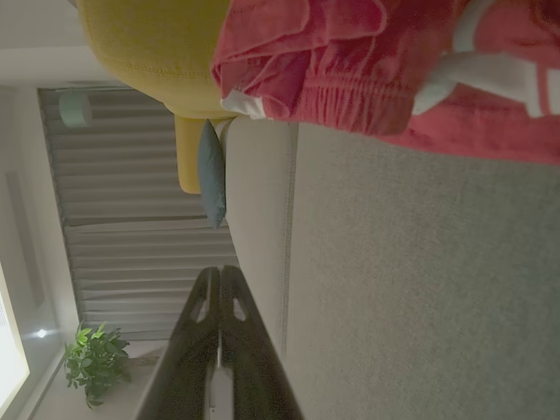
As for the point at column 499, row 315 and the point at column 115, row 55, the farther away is the point at column 115, row 55.
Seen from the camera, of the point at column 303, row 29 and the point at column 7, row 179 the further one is the point at column 7, row 179.
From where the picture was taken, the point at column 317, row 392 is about 33 cm away.
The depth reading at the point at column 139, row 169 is 365 cm.
